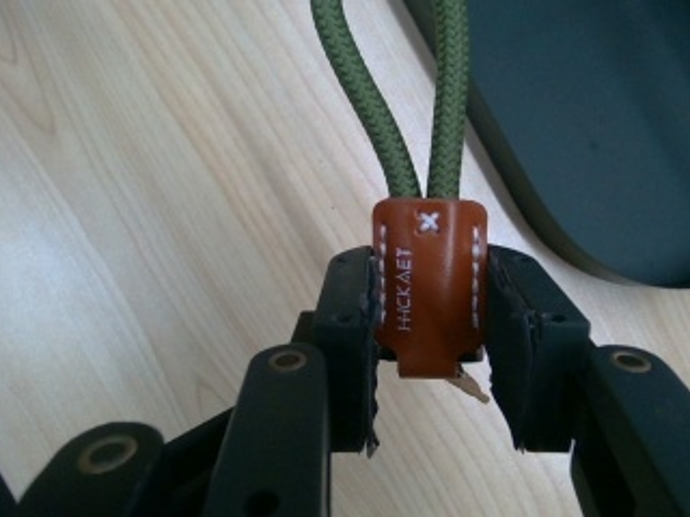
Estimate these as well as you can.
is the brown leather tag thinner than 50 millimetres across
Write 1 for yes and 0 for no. 1
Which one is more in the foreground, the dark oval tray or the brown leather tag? brown leather tag
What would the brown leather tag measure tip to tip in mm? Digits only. 35
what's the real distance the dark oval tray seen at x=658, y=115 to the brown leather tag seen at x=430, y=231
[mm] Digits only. 212
